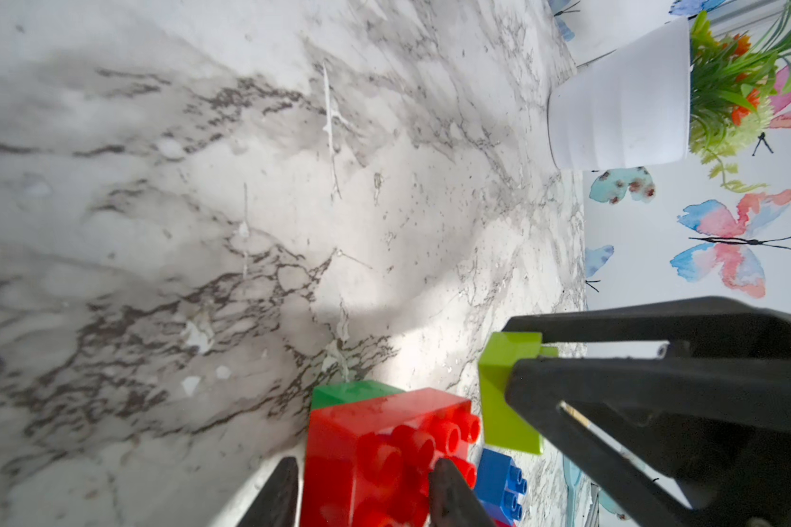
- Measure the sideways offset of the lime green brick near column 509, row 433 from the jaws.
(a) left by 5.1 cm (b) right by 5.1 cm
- b
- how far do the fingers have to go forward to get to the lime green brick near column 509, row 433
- 1.5 cm
